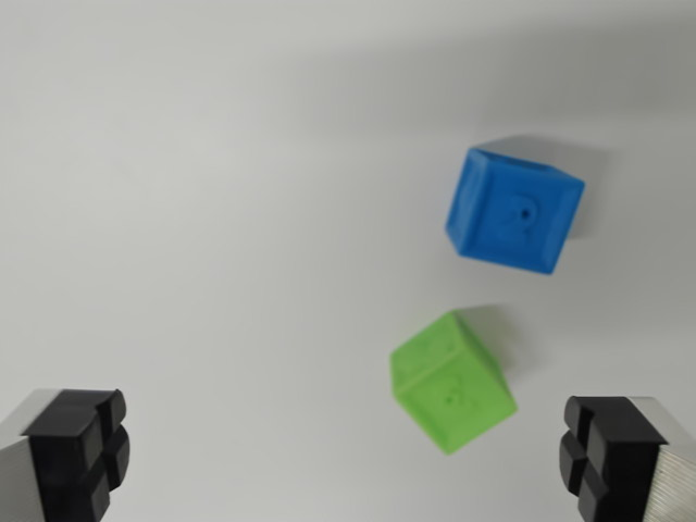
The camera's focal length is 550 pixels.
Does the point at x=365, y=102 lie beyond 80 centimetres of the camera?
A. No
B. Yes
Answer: A
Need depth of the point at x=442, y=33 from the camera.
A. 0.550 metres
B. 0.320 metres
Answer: B
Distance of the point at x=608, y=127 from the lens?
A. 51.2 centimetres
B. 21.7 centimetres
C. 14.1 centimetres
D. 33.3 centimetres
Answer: D
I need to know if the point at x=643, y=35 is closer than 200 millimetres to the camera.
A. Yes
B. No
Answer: B
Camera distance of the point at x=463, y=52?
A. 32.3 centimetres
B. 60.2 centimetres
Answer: A
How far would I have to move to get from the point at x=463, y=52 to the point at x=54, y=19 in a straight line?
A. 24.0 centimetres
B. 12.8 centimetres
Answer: A
